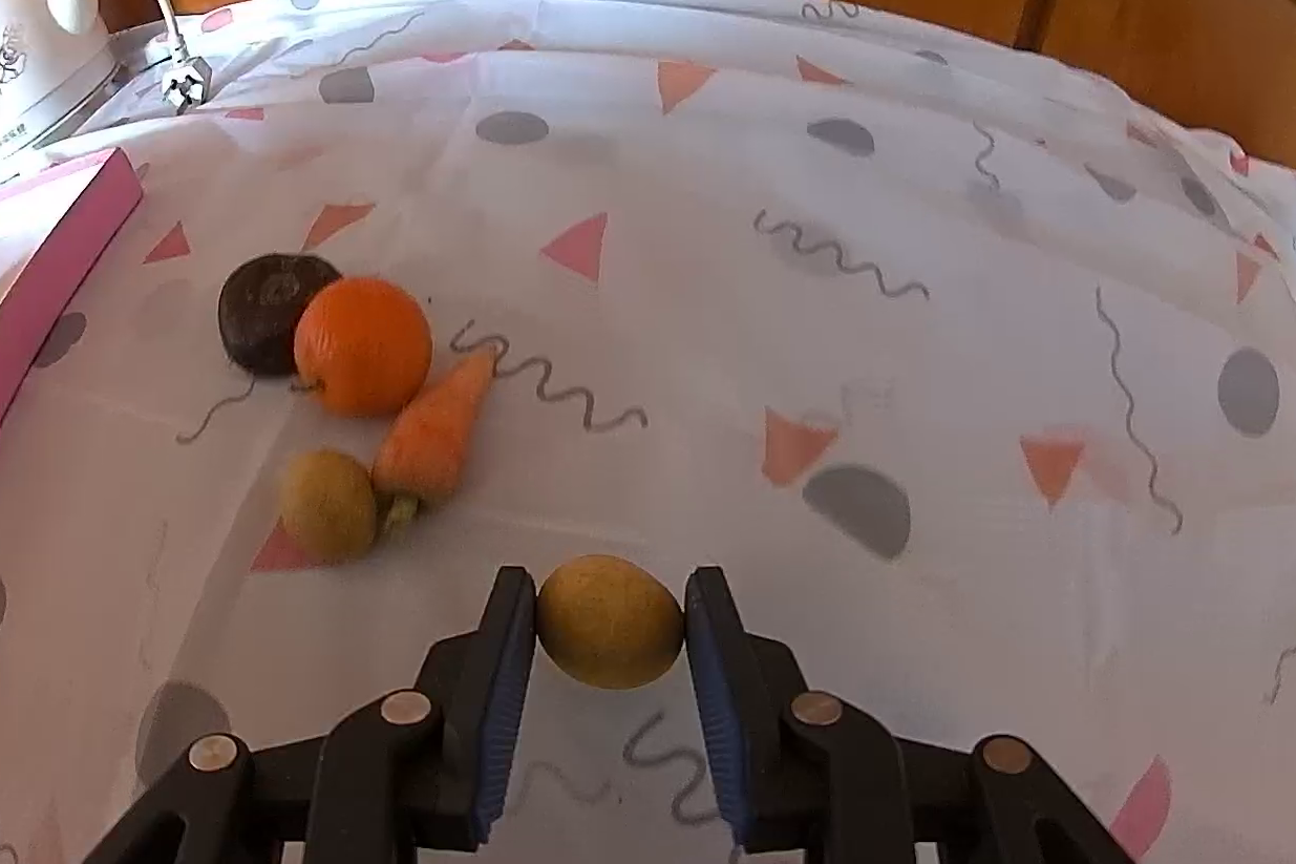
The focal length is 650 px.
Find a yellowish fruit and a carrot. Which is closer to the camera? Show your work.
Yellowish fruit: at (608, 622), depth ≈ 10.6 cm
Carrot: at (421, 456), depth ≈ 14.8 cm
Depths: 10.6 < 14.8
Closer to the camera: yellowish fruit
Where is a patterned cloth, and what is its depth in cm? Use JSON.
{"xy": [1003, 388], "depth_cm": 17.4}
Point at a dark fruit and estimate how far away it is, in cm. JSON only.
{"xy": [263, 299], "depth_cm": 17.4}
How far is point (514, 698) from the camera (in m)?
0.089
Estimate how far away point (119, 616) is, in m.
0.133
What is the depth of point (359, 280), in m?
0.160
